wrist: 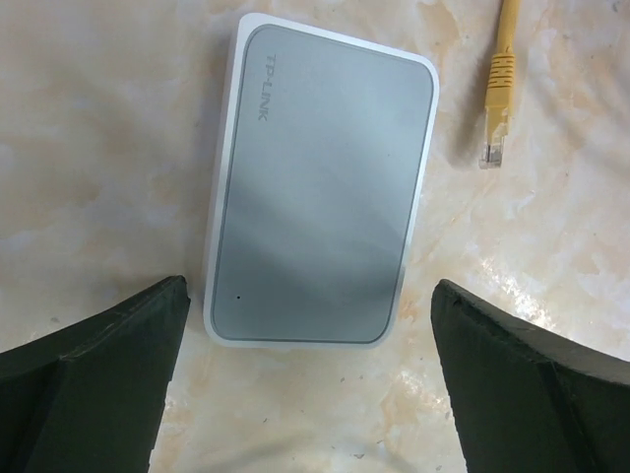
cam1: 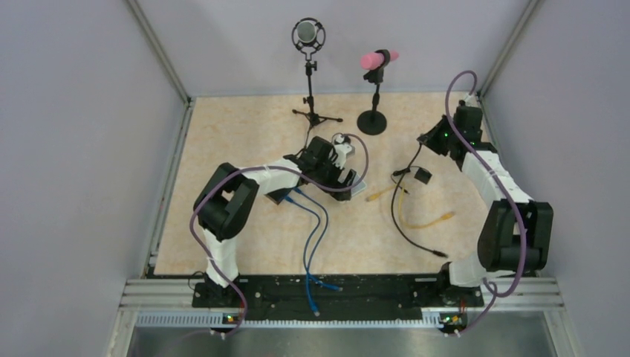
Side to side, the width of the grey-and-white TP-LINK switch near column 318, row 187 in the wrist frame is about 7.0 centimeters.
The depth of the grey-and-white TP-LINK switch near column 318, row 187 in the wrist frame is 13.8 centimeters.
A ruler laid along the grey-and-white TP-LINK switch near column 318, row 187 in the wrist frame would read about 10.2 centimeters.
